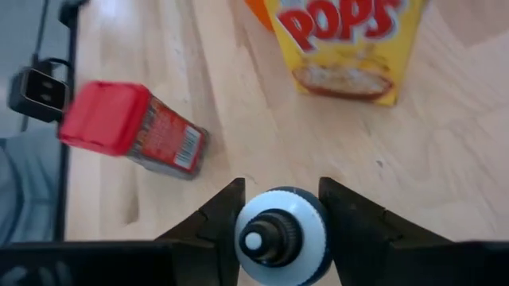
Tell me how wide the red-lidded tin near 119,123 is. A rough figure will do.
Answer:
Somewhere near 4cm.
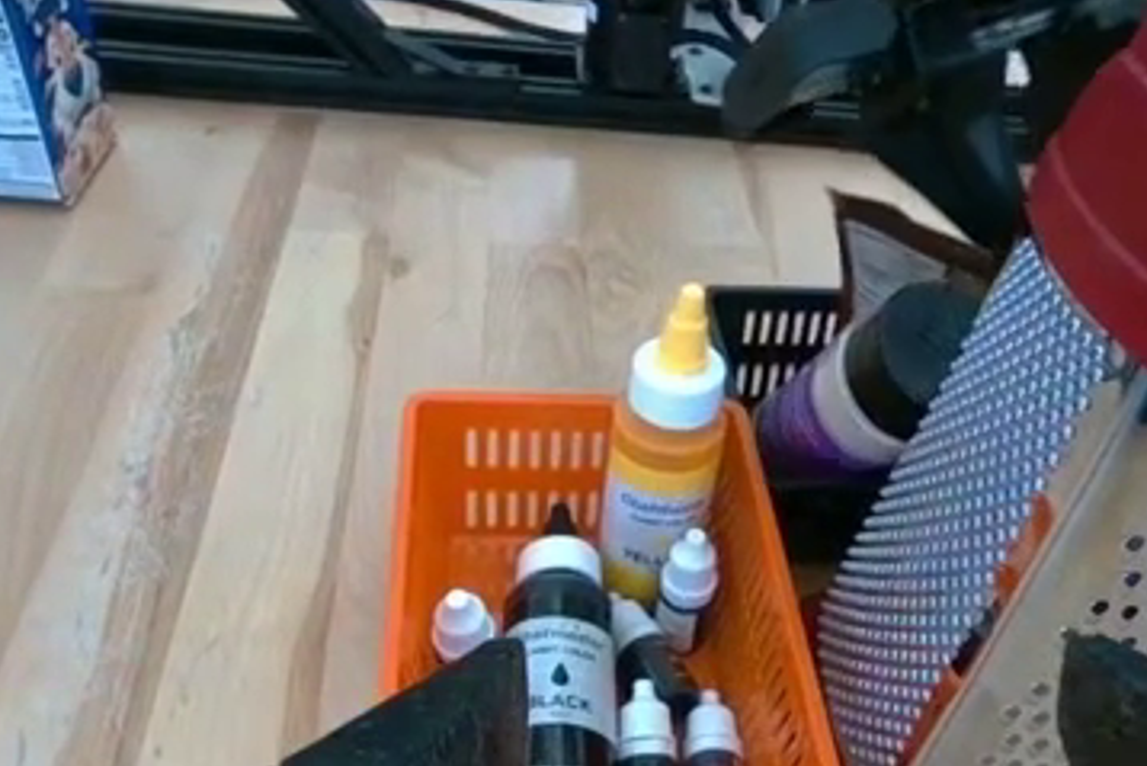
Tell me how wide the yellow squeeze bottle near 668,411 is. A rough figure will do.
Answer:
Somewhere near 3cm.
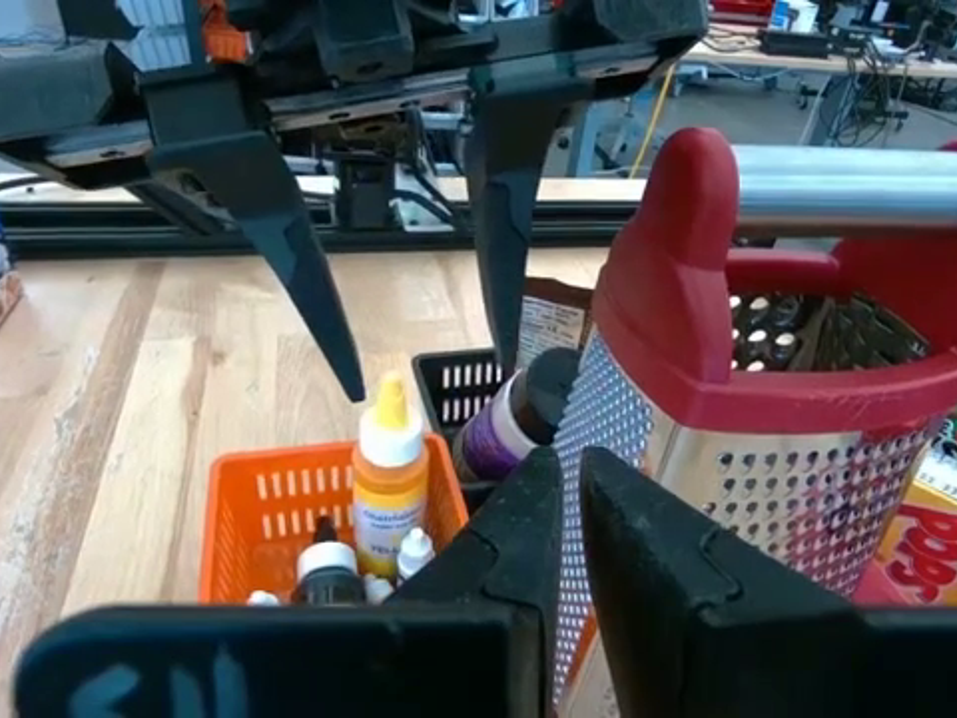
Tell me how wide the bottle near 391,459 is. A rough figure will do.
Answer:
Somewhere near 3cm.
